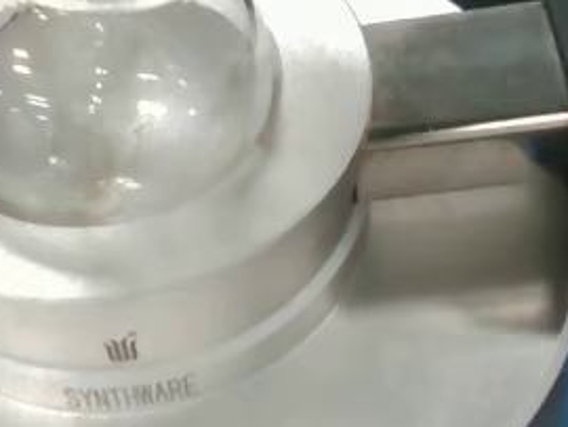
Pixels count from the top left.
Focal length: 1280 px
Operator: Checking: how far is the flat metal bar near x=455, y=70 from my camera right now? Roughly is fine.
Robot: About 19cm from the camera.
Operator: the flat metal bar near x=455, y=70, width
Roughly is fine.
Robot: Looks like 3cm.
